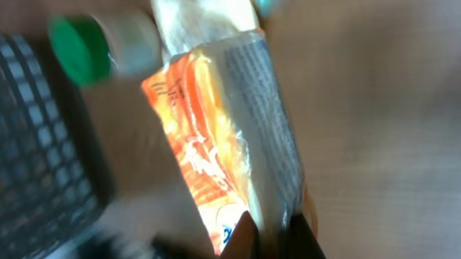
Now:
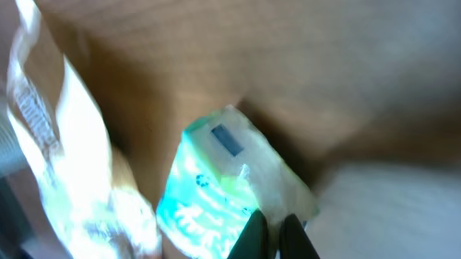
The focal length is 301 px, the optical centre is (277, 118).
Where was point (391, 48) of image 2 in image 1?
out of view
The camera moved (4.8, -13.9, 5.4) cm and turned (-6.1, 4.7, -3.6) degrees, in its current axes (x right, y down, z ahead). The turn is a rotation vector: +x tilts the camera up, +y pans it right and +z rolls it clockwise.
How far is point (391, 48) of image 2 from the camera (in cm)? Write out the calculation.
In image 1: out of view, so can't triangulate
Depth by eye ~ 8.0 cm
